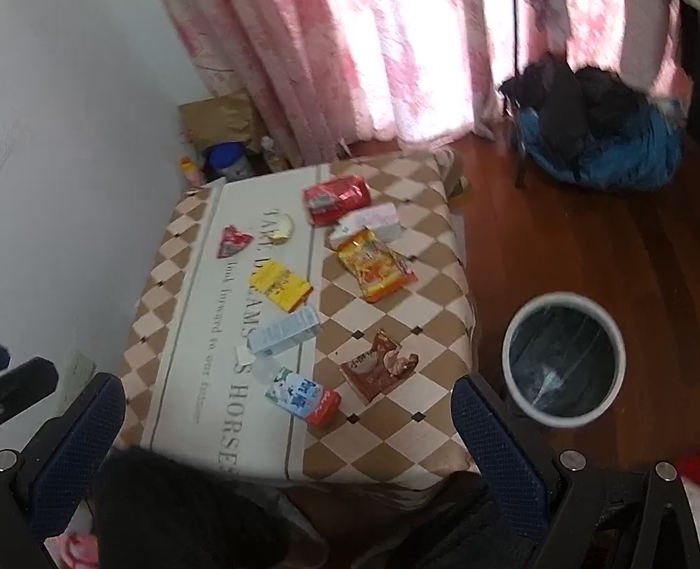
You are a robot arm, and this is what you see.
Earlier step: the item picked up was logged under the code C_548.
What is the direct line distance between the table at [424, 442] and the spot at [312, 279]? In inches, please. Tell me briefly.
About 12.0 inches apart.
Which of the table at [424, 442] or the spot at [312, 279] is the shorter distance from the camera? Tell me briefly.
It looks like the table at [424, 442] is nearer.
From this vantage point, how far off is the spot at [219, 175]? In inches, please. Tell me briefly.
Depth: 53.4 inches.
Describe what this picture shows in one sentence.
A table with a checked and lettered cloth holds several snack packets, boxes and a bottle, with a lined bin beside it and patterned curtains behind.
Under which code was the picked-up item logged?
The picked-up item was logged under the code C_548.
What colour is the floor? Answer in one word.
Brown
